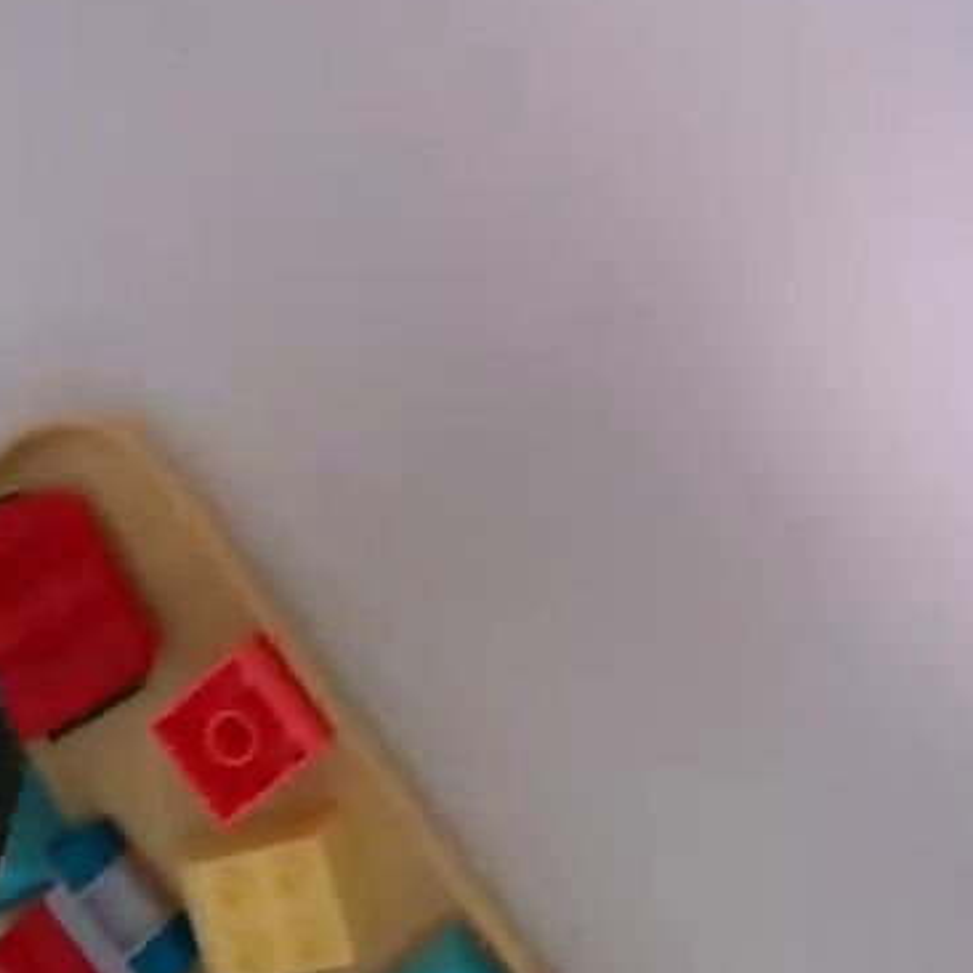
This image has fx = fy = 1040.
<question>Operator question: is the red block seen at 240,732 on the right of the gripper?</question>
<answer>no</answer>
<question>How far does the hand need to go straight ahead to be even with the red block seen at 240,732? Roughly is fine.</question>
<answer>Looks like 5 in.</answer>
